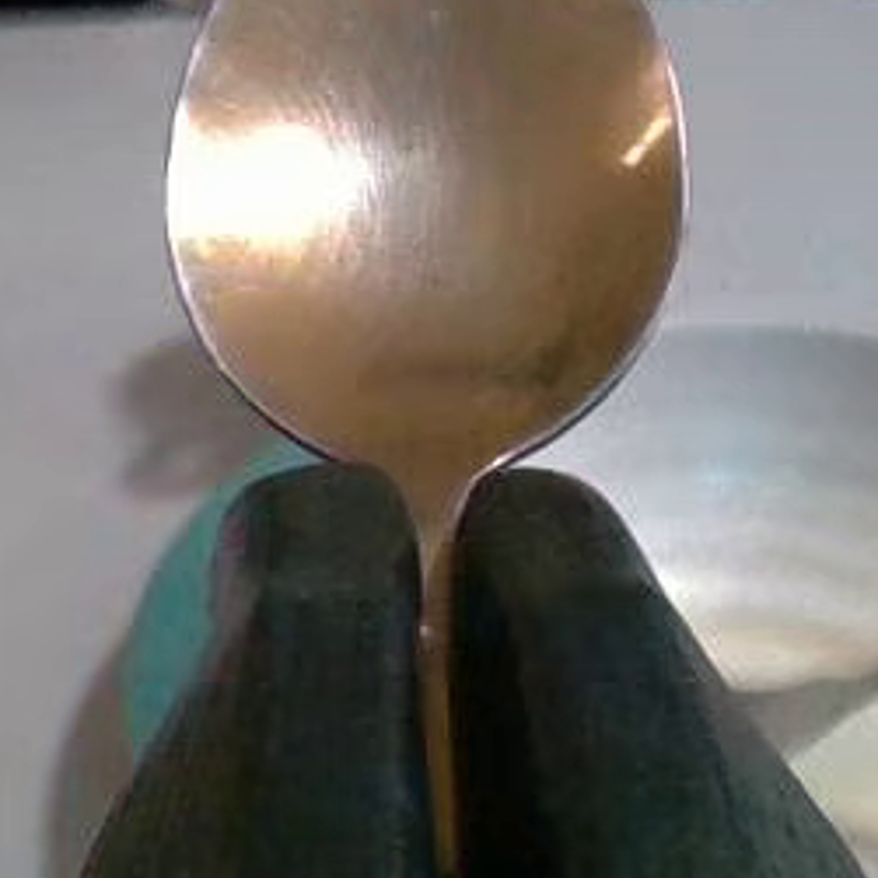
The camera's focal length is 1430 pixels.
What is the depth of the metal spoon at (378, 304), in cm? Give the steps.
True size ≈ 4.1 cm
Edges: (168, 226), (604, 388)
Size in pixels = √((604 − 168)² + (388 − 226)²) = 465 px
Distance = focal length × true size / size in pixels = 1430 × 4.1 / 465 = 12.6 cm
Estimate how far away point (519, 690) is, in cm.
7.4
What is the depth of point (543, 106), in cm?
12.4
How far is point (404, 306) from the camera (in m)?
0.122
